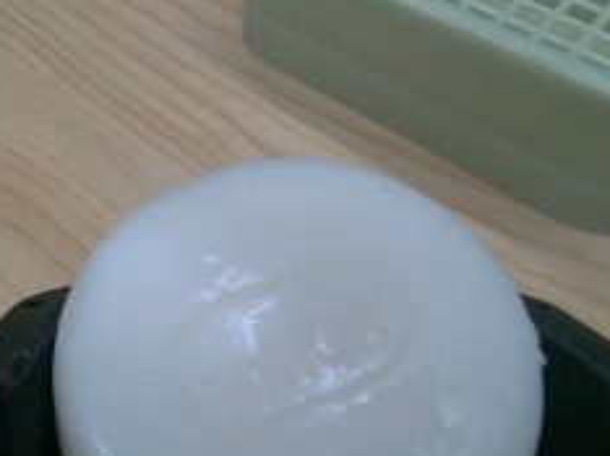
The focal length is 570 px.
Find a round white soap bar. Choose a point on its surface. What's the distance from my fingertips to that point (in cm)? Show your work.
Where the fingertips would meet: at (276, 335), depth ≈ 11.2 cm
Round white soap bar: at (298, 360), depth ≈ 6.7 cm
Ahead = object depth - fingertip depth = 6.7 - 11.2 = -4.5 cm
Right of the fingertips ≈ -0.1 cm
Down from the fingertips ≈ 0.0 cm
Straight-line distance = √(ahead² + right² + down²) = √((-4.5)² + (-0.1)² + 0.0²) = 4.5 cm
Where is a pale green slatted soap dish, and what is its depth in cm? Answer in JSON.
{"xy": [582, 92], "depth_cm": 10.9}
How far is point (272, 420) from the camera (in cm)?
6.4
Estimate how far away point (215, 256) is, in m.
0.074
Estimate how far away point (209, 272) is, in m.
0.073
